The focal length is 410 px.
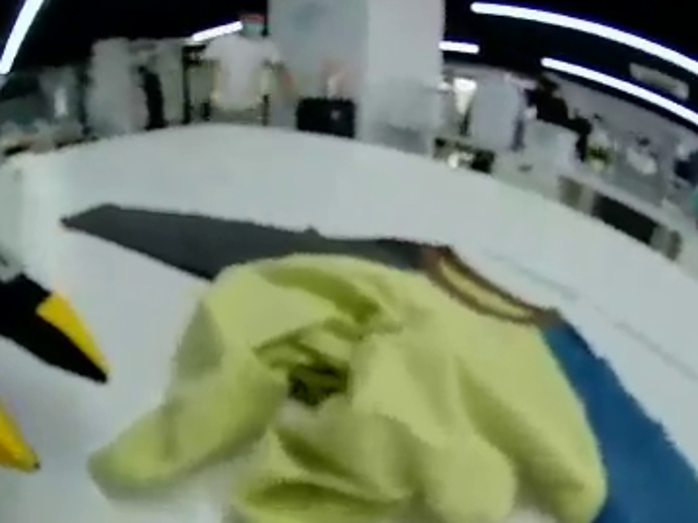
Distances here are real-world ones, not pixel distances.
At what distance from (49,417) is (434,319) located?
0.750 feet

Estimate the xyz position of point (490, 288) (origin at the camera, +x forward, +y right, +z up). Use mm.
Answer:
(367, 133, -20)

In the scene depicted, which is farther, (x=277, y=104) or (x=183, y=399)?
(x=277, y=104)

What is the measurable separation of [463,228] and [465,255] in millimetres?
111

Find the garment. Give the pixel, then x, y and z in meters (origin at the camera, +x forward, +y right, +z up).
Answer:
(395,409), at (0.141, 0.018, -0.052)

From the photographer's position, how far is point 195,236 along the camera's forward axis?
0.412 meters

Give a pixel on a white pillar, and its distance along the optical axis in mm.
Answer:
[368, 18], 2475 mm

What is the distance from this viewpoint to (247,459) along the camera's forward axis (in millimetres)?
164

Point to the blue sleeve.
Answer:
[669,516]

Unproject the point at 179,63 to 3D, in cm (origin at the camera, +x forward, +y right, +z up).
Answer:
(529.0, -228.3, 314.4)

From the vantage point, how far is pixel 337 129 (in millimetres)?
2668

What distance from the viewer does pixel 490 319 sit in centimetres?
31.3

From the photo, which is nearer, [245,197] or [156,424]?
[156,424]

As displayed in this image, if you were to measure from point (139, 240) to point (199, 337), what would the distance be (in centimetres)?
26.4

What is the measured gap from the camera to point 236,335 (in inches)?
7.07

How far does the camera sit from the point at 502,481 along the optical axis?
0.491 ft

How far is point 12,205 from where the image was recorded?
0.550 m

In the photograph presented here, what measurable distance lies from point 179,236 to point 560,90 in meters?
4.984

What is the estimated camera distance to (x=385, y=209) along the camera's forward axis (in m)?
0.575

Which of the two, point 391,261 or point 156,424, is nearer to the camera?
point 156,424
